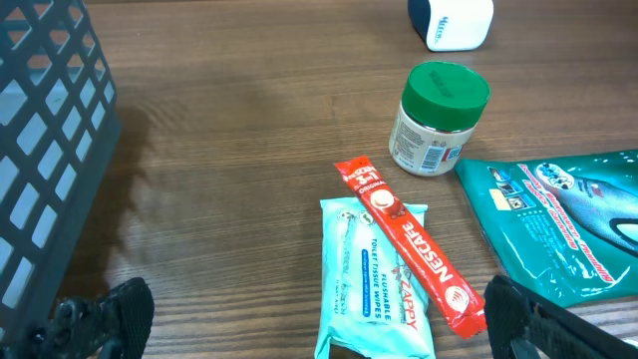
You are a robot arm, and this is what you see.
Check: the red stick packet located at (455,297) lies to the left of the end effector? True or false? False
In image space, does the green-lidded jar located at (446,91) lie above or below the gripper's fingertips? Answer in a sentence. The green-lidded jar located at (446,91) appears above the gripper's fingertips in the frame.
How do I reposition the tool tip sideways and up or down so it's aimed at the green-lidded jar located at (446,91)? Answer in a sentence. Move 0.10 m right and 0.02 m up to align with the green-lidded jar.
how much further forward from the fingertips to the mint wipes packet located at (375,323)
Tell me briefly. 0.06 m or so.
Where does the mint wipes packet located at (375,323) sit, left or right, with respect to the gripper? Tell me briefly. From what I can see, right.
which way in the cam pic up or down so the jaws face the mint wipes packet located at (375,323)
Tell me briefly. Down, in the image.
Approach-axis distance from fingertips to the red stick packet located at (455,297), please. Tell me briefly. I'd say 0.08 m.
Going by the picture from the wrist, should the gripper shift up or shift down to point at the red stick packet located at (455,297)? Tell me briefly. Should be down.
